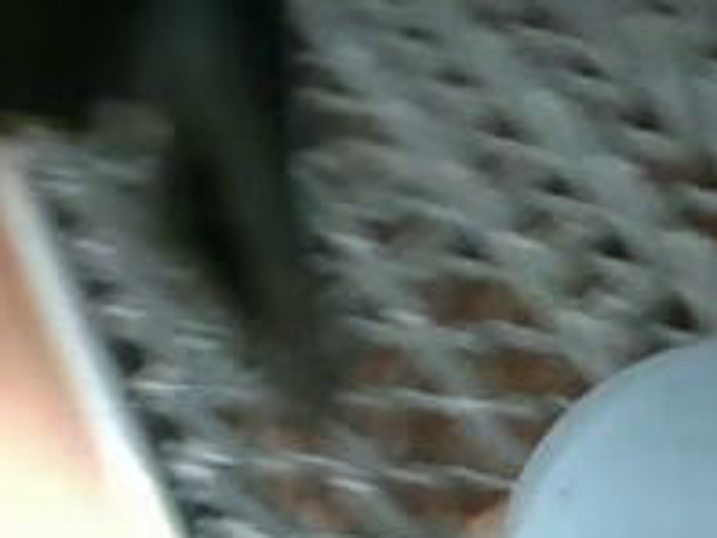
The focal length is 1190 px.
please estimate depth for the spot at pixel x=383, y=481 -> About 54.0 cm
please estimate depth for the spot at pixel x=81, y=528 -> About 62.7 cm
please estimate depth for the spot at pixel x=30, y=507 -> About 65.4 cm
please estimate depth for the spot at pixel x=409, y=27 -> About 69.5 cm
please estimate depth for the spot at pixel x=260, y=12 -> About 18.8 cm
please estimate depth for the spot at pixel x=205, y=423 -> About 59.9 cm
